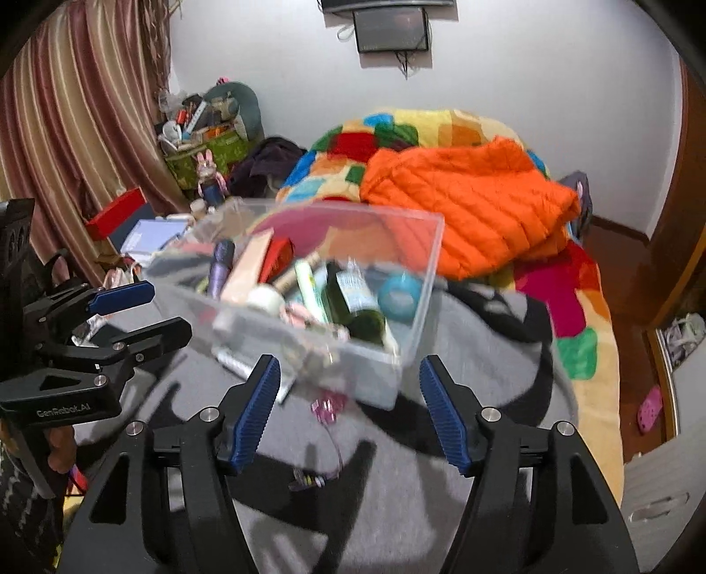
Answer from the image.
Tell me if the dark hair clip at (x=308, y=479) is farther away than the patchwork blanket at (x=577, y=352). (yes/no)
no
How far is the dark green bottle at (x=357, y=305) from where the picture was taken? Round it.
Roughly 20 cm from the viewpoint.
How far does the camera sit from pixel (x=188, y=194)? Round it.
The camera is 170 cm from pixel (x=188, y=194).
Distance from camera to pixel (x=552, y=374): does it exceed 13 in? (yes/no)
no
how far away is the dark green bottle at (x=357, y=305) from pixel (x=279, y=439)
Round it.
Around 11 cm, point to point.
